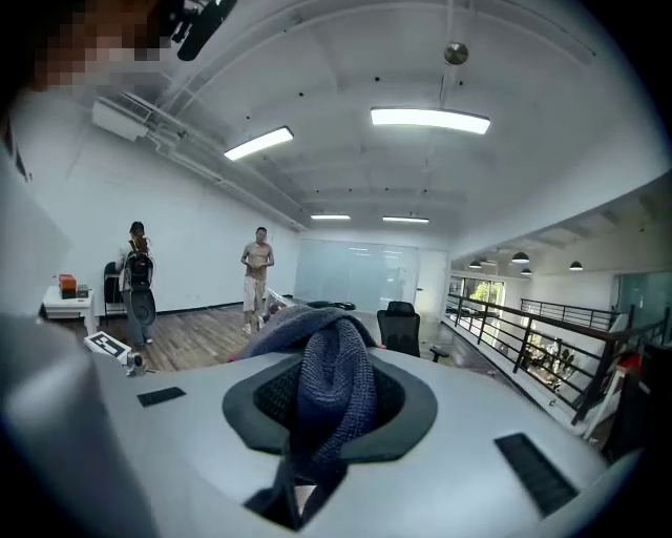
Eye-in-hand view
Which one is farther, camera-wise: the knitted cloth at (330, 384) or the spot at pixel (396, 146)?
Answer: The spot at pixel (396, 146)
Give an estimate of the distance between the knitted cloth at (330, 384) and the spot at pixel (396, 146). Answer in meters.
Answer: ~3.607 meters
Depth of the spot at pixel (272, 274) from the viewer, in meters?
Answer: ~4.973 meters
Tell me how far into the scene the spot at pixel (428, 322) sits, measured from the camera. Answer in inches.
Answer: ~171.3 inches
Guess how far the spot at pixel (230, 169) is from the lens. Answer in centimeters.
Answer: ~277.5 centimeters
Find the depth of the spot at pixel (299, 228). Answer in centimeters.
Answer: ~589.2 centimeters
